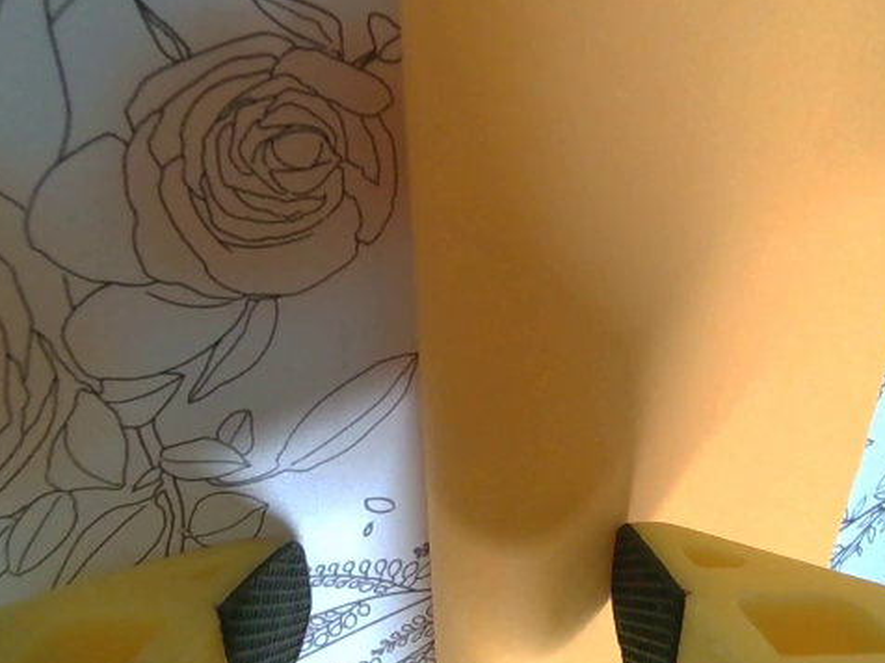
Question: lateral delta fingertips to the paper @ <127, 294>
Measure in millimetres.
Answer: left: 31 millimetres

